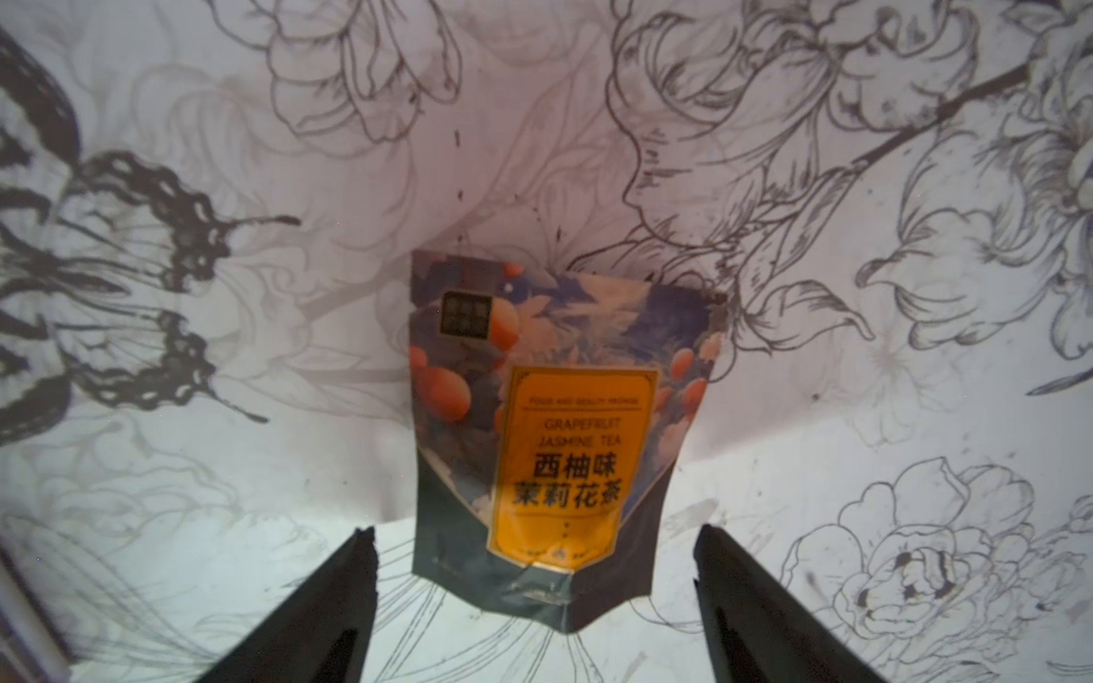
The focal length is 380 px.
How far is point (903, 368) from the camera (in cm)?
11.5
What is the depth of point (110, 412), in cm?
8.7
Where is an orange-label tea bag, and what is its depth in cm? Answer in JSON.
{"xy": [578, 414], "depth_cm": 8.7}
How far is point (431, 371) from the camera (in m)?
0.085
